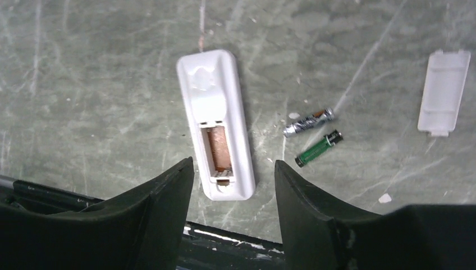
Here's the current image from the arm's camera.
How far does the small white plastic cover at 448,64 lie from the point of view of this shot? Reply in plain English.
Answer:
Estimated at 6.6 inches.
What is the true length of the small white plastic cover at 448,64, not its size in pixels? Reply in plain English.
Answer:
It's 2.3 inches long.
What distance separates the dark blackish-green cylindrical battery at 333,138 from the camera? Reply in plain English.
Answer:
Looks like 7.8 inches.
